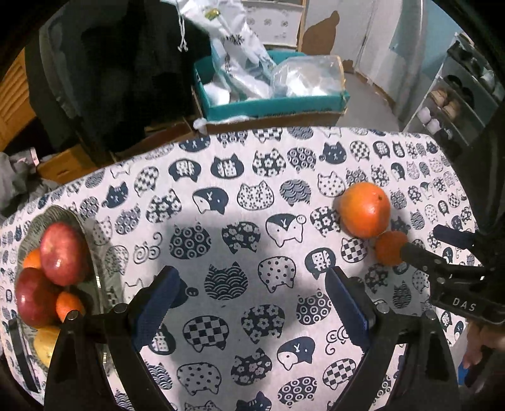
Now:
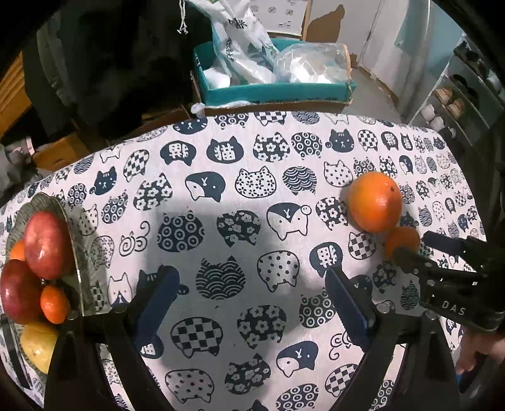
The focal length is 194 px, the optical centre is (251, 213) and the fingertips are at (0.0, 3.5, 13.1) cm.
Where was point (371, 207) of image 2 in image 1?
[361, 215]
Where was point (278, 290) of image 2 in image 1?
[277, 291]
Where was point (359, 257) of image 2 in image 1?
[351, 260]
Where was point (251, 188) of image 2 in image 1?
[251, 201]
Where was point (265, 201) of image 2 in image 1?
[264, 212]
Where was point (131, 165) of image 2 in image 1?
[142, 181]
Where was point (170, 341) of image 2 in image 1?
[182, 338]
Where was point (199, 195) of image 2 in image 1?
[205, 208]
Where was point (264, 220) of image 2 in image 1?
[263, 230]
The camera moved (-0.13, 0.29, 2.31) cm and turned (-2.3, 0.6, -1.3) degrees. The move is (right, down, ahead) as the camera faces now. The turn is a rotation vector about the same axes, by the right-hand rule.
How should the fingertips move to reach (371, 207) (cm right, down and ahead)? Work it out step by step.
Match in image 1: (361, 215)
Lens distortion: too large to triangulate
Estimated depth ≈ 15.8 cm
Right of the camera ≈ 11.4 cm
Down from the camera ≈ -0.6 cm
Offset = (right, down, depth) − fingertips = (11.4, -0.6, 15.8) − (0.0, 3.5, 13.1) = (11.4, -4.1, 2.7) cm
Would the fingertips close on that exact spot? no
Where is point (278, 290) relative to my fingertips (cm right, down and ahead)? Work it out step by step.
Match in image 1: (277, 291)
Lens distortion: small
With the camera's turn undone = (277, 291) rotated by (2.3, -0.6, 1.3) degrees = (273, 283)
Parallax in y = 283 − 290 = -7 px, too small to triangulate
Estimated depth ≈ 15.4 cm
Right of the camera ≈ 2.3 cm
Down from the camera ≈ 6.5 cm
Offset = (right, down, depth) − fingertips = (2.3, 6.5, 15.4) − (0.0, 3.5, 13.1) = (2.3, 3.0, 2.3) cm
Would the fingertips close on that exact spot? no
